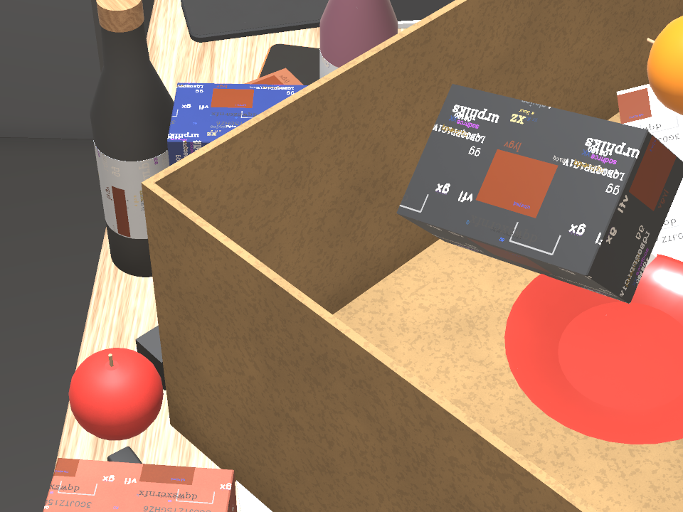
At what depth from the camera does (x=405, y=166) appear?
0.99m

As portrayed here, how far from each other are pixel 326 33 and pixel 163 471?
436mm

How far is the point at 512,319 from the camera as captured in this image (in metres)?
0.87

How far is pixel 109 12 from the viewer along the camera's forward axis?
0.91m

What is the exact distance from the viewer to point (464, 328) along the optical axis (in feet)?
3.33

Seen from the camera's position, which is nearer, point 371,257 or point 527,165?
point 527,165

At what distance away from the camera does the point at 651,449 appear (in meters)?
0.94

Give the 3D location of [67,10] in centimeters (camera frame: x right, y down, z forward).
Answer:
(-39.8, -35.8, 200.9)

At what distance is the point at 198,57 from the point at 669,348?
57.0 cm

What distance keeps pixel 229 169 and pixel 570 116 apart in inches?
8.36

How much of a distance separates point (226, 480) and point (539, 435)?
297 millimetres

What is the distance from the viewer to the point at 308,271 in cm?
96.8

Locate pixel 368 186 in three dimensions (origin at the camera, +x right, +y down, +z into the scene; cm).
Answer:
(1.9, -4.9, 96.8)

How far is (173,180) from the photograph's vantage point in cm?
81.0

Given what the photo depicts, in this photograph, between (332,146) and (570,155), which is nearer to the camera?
(570,155)

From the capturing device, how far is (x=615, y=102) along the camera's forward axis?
3.893 ft

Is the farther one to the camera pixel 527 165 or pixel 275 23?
pixel 275 23
